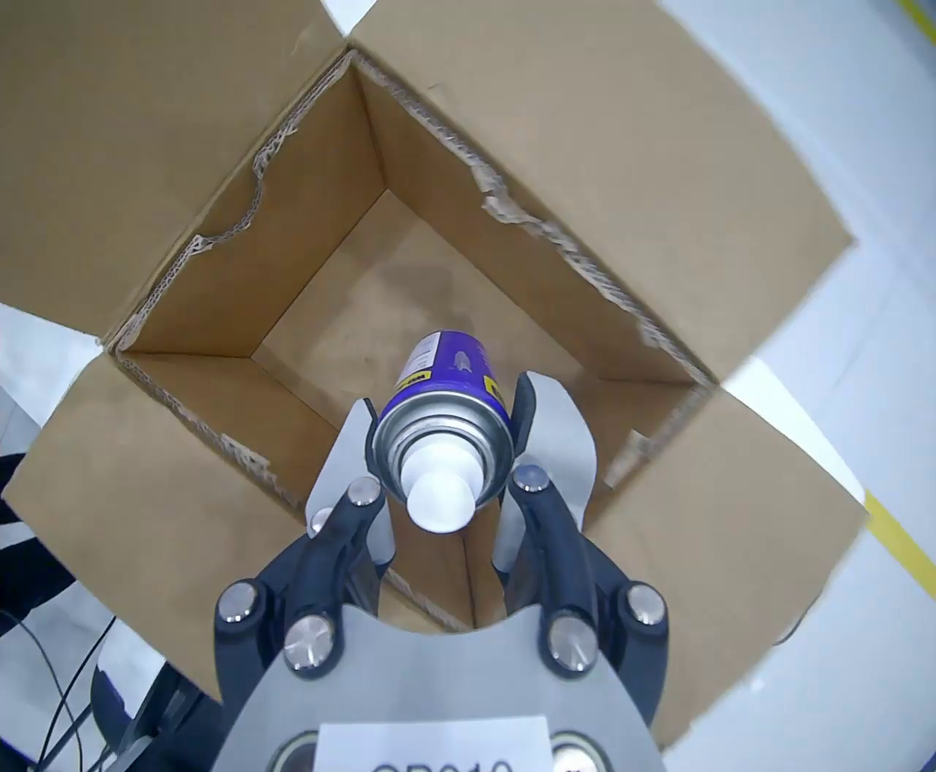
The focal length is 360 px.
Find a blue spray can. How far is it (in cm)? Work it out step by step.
Location: (443, 443)
Edge pixels: (373, 455), (506, 410)
Size in pixels = sqrt((506 - 373)**2 + (455 - 410)**2) = 140 px
True size ~ 4.1 cm
Distance from the camera = focal length * true size / size in pixels = 360 * 4.1 / 140 = 10.5 cm
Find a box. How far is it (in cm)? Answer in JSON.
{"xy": [254, 199], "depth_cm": 23.1}
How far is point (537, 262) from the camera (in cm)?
24.9
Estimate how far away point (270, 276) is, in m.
0.299
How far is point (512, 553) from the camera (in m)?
0.090
